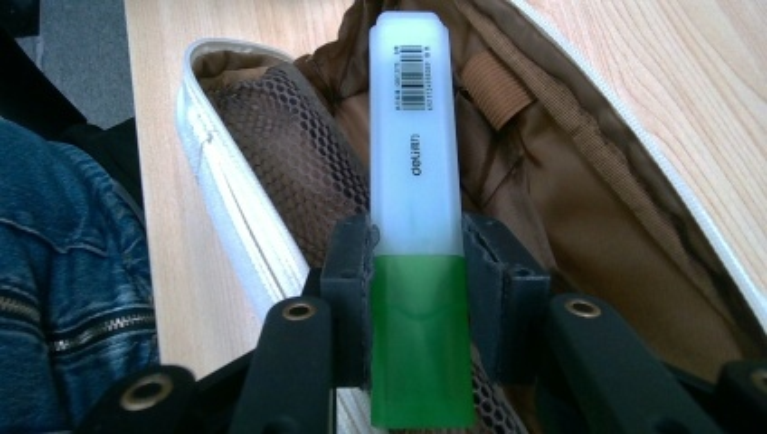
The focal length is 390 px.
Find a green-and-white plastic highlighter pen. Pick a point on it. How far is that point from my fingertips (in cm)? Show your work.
Where the fingertips would meet: pixel (413, 239), depth ≈ 11.2 cm
Green-and-white plastic highlighter pen: pixel (418, 302), depth ≈ 8.7 cm
Ahead = object depth − fingertip depth = 8.7 − 11.2 = -2.5 cm
Right of the fingertips ≈ -0.1 cm
Down from the fingertips ≈ 1.3 cm
Distance = √(ahead² + right² + down²) = √((-2.5)² + (-0.1)² + 1.3²) = 2.8 cm
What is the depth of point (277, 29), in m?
0.246
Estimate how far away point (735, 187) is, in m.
0.205
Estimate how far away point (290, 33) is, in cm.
24.4
